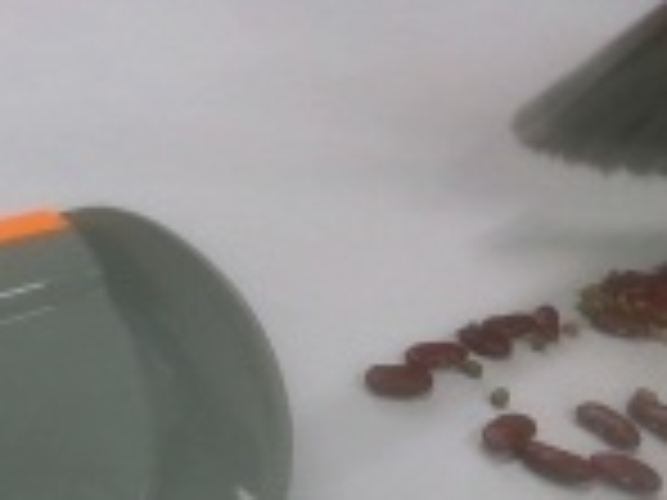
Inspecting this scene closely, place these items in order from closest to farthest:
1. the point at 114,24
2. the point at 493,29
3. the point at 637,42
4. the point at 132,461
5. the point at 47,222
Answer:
the point at 132,461
the point at 47,222
the point at 637,42
the point at 114,24
the point at 493,29

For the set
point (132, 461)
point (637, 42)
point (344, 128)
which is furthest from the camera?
point (344, 128)

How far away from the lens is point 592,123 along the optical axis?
305mm

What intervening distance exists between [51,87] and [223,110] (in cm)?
6.2

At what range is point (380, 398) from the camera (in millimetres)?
243

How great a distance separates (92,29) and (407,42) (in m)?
0.144

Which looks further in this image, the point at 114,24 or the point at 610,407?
the point at 114,24

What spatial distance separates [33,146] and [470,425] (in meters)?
0.159

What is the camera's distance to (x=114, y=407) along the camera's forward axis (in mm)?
216

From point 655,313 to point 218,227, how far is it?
0.131 meters

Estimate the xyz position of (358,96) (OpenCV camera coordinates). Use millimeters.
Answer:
(8, -60, 389)

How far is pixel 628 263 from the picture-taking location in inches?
12.84

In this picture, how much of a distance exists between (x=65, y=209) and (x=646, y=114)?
0.569 feet

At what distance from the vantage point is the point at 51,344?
0.226 meters

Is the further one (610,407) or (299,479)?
(610,407)

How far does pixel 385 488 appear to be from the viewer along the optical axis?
0.218 metres

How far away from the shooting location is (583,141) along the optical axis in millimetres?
307

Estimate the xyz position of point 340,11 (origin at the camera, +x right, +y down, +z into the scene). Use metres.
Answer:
(0.001, -0.111, 0.464)

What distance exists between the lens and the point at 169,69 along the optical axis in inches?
14.63

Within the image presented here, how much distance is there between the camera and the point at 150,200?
291 mm

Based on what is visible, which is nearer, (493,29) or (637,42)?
(637,42)

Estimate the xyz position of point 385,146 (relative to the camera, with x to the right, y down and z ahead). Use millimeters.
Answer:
(17, -37, 357)

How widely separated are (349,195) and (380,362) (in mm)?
82
